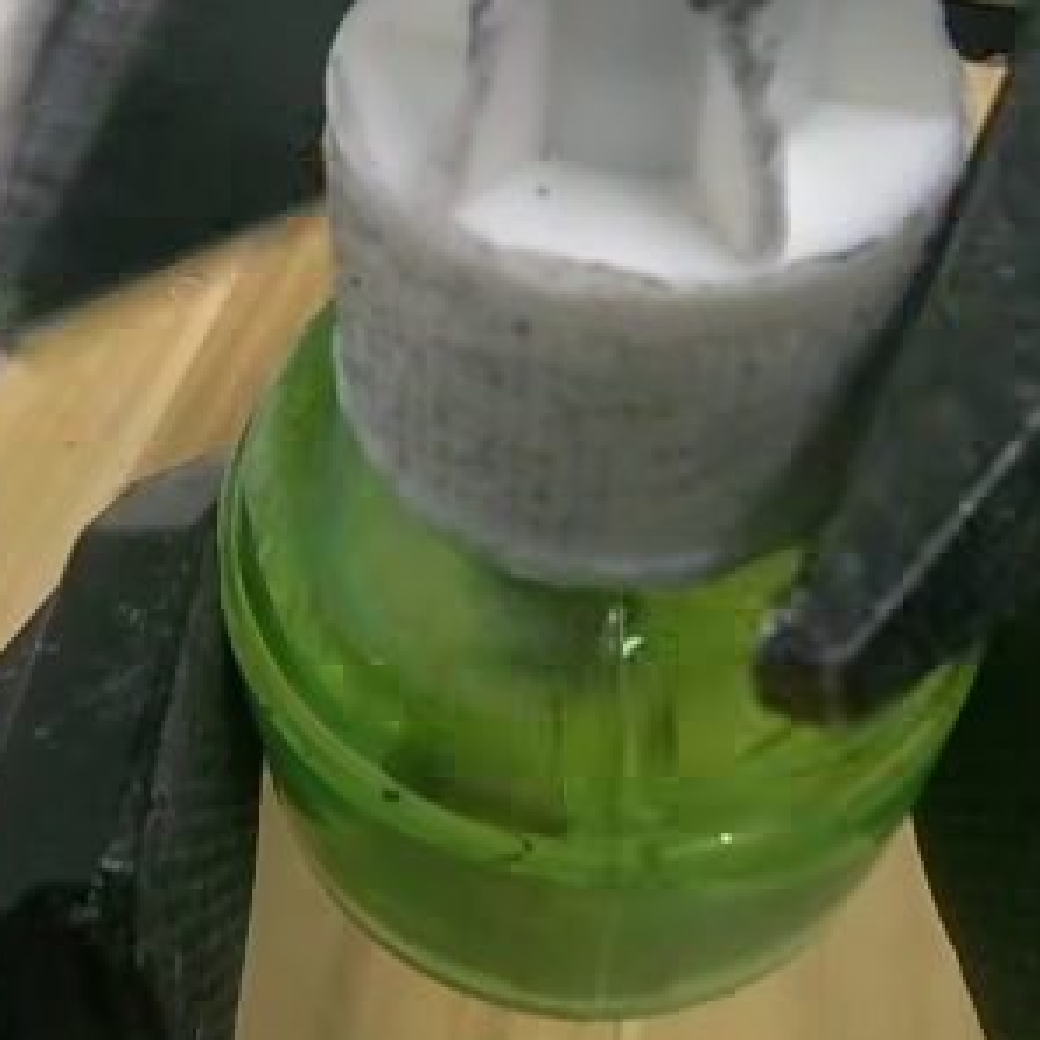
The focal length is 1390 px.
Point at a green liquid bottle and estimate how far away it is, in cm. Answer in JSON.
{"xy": [562, 772], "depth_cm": 6.2}
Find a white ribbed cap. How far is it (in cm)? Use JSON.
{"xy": [649, 71], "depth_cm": 5.1}
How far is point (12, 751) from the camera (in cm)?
6.3
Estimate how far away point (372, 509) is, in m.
0.064
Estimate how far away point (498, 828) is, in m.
0.063
